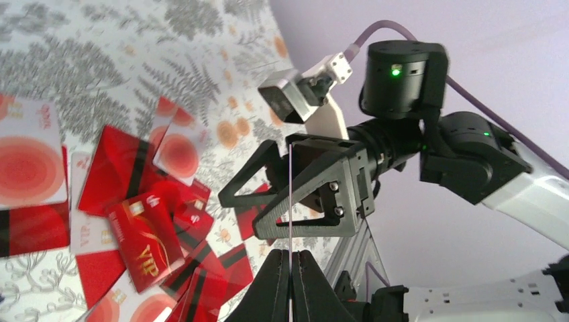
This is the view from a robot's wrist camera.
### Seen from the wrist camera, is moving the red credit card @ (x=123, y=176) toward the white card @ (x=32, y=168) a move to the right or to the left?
left

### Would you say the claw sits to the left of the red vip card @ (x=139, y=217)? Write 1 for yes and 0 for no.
0

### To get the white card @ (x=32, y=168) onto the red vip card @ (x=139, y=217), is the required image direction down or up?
down

